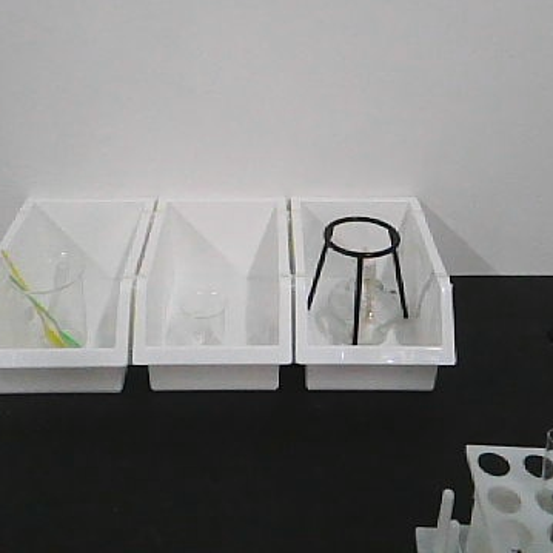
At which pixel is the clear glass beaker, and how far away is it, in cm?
(56, 274), 92.4 cm
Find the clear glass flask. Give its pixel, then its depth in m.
(362, 308), 0.839 m
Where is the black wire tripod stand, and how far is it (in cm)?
(328, 247), 92.0 cm
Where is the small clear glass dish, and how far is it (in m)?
(202, 311), 0.878 m
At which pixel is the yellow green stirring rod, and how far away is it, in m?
(53, 330), 0.834 m
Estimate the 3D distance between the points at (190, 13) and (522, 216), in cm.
47.1
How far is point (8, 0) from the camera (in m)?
0.821
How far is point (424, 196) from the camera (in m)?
0.914
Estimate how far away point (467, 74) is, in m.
0.852
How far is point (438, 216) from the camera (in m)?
0.925
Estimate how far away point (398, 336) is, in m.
0.850
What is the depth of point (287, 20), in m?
0.832
